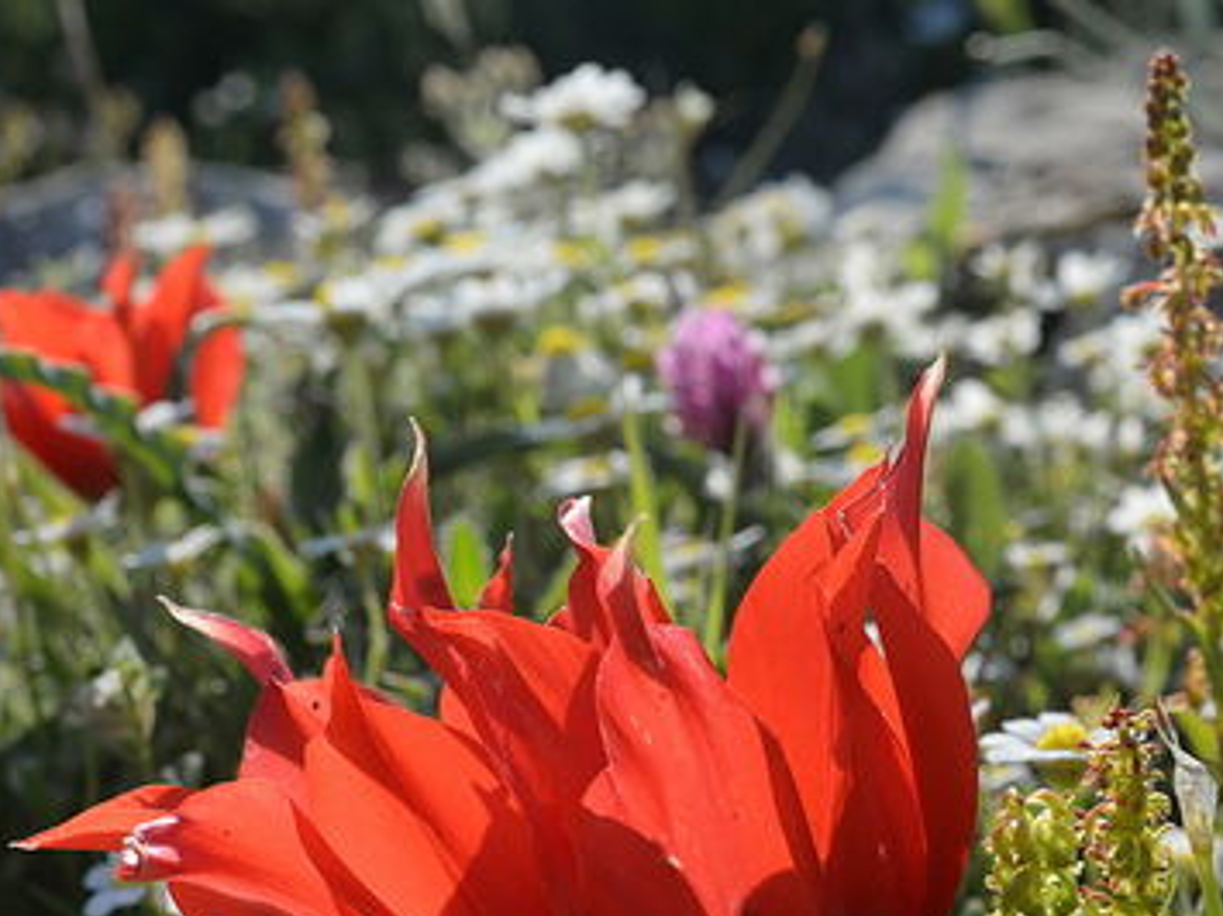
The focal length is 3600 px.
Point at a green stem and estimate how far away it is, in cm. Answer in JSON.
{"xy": [725, 545], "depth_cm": 52.9}
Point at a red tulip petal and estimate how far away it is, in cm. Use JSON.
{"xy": [714, 810], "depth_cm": 35.5}
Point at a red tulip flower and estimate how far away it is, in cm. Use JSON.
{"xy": [794, 766], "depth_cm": 36.3}
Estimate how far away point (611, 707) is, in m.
0.350
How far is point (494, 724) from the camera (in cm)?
36.0
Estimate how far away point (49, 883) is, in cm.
59.5
